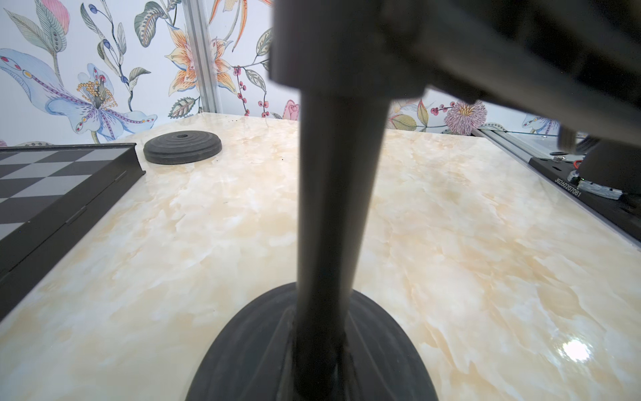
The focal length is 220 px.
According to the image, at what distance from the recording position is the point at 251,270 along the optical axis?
173 millimetres

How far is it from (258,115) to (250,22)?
8.36 inches

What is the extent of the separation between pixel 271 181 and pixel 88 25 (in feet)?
1.400

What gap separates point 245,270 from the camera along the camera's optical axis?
0.173 metres

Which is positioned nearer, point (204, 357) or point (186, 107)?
point (204, 357)

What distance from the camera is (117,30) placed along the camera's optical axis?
427 millimetres

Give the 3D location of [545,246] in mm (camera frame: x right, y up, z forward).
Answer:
(210, -44, 207)

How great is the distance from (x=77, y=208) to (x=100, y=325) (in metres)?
0.114

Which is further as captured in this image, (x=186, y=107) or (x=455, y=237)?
(x=186, y=107)

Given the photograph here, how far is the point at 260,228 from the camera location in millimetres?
217

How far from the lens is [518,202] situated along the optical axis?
10.70 inches

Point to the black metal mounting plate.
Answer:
[596,208]

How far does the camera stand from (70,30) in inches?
14.22

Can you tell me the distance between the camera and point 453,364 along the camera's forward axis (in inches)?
4.86

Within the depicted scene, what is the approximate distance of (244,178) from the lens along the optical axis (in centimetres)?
30.1

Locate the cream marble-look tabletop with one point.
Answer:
(451,226)

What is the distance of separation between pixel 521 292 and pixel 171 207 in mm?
317

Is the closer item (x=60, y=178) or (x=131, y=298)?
(x=131, y=298)

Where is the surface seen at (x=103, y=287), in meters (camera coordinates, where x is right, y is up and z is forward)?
(-0.148, -0.060, 0.156)
